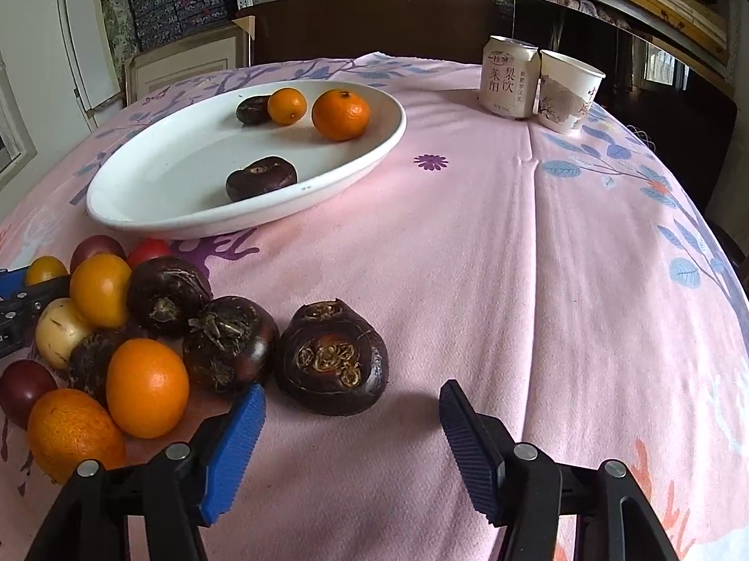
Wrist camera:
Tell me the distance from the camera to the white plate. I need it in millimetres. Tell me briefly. It's about 225 millimeters away.
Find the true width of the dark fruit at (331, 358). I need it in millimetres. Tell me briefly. I'd say 43 millimeters.
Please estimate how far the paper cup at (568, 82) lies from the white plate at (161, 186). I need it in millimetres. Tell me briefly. They're about 387 millimeters apart.
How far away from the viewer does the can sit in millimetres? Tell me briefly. 241 millimeters, roughly.
